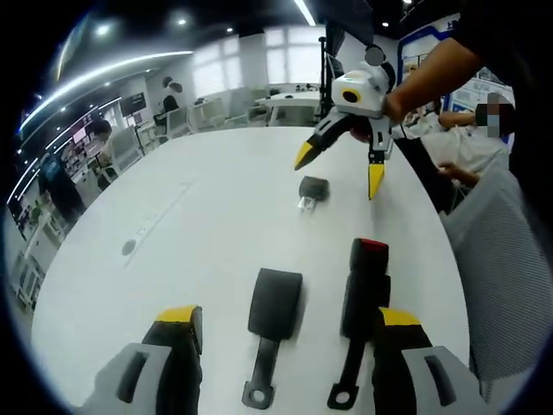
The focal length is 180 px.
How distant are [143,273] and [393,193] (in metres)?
0.503

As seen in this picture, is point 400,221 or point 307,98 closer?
point 400,221

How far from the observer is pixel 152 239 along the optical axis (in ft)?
0.936

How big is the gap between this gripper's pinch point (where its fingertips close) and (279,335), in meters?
0.062

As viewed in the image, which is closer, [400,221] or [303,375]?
[303,375]

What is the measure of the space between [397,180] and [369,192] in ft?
0.752

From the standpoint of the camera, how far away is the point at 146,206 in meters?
0.372

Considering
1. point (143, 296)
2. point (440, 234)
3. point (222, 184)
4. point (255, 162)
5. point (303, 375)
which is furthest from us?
point (255, 162)

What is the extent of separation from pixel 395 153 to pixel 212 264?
0.619 meters

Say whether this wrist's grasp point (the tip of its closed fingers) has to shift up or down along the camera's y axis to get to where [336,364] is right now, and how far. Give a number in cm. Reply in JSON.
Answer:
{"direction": "down", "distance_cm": 8.5}

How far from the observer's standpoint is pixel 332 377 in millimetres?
134

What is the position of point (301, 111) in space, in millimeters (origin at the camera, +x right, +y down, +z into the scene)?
(241, -1637, 2307)

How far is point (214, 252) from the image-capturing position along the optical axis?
10.23 inches

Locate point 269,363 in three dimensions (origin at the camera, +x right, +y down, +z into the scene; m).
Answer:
(-0.015, 0.140, 0.146)

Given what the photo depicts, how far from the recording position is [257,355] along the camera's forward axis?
153 millimetres

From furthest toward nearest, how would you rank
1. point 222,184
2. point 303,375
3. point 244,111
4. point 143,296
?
point 244,111
point 222,184
point 143,296
point 303,375

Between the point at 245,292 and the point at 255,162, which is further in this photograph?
the point at 255,162

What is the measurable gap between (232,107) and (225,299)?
10.472ft

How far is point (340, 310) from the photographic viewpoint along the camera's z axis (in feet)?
0.617

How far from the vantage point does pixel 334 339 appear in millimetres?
165

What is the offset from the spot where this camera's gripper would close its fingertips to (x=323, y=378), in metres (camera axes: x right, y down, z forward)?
(0.036, 0.096, 0.018)

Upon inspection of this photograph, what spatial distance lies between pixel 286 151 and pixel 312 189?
248 millimetres

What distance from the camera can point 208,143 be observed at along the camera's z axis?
660 mm

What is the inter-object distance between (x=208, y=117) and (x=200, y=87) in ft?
4.563

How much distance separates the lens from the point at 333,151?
50.2 centimetres

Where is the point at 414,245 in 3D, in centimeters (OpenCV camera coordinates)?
(20.9, 3.4, 24.1)

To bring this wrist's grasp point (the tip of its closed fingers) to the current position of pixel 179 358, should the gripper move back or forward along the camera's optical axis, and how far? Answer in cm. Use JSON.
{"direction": "back", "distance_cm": 6.1}
